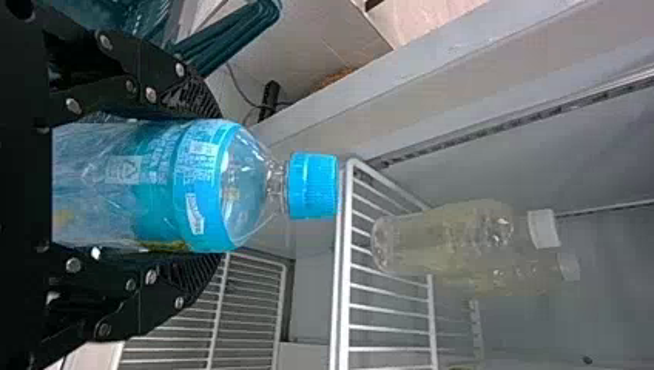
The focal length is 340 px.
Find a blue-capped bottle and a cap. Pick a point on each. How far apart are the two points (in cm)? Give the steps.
Blue-capped bottle: pixel (167, 187), depth ≈ 13.6 cm
Cap: pixel (312, 185), depth ≈ 15.6 cm
Gap across the image ≈ 5.8 cm
Depth gap = 15.6 − 13.6 = 2.0 cm
Straight-line distance = √(gap across the image² + depth gap²) = √(5.8² + 2.0²) = 6.1 cm
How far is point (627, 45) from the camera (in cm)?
20.7
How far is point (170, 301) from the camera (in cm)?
13.5
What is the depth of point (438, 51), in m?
0.236
